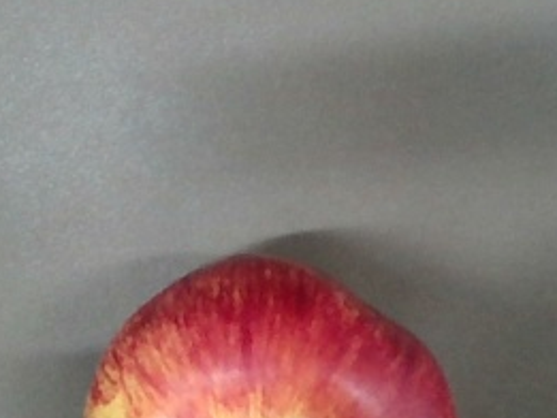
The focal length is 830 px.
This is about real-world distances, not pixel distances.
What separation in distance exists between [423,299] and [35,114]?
4.19 inches

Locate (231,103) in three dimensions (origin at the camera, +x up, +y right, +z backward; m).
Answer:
(0.026, -0.012, -0.201)

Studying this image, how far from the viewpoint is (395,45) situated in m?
0.20

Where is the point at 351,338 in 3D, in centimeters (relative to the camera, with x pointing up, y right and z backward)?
(-2.3, 1.3, -15.2)

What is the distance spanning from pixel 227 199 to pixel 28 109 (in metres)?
0.05

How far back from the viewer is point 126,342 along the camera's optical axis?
15.7cm

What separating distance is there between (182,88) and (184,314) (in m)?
0.07

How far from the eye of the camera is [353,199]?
0.665ft

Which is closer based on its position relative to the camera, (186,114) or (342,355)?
(342,355)

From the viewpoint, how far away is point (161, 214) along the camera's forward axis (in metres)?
0.20

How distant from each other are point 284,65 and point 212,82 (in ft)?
0.06

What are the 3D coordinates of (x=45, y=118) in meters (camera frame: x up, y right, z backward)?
(0.023, -0.058, -0.203)

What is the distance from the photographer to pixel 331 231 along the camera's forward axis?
0.668 ft

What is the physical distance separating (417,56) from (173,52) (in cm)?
5.8

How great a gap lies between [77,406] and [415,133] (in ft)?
0.36

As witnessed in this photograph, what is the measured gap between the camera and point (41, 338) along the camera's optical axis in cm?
21.0

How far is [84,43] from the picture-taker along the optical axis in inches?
7.89

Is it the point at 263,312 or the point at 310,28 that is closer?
the point at 263,312

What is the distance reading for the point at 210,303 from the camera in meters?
0.15

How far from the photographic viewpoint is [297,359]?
0.15 metres

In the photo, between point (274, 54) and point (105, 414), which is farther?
point (274, 54)
